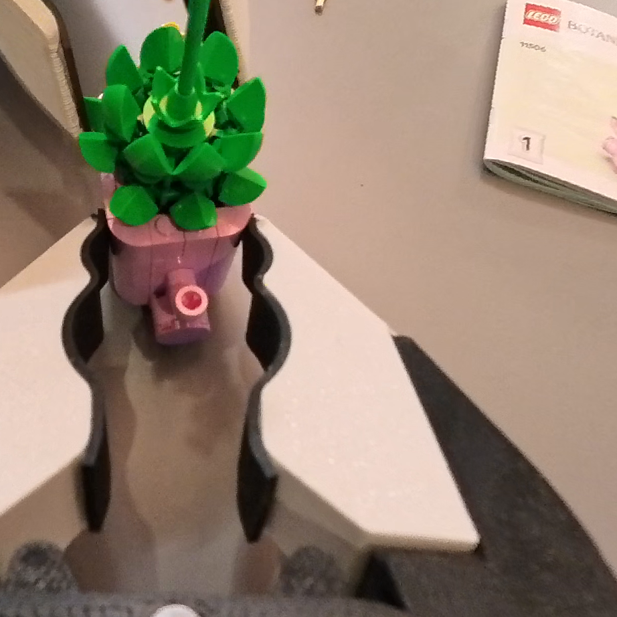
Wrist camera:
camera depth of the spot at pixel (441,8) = 25.6 centimetres.
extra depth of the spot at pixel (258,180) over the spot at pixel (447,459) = 3.9 centimetres.
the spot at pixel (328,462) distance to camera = 7.5 centimetres.
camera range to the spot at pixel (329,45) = 23.0 centimetres.
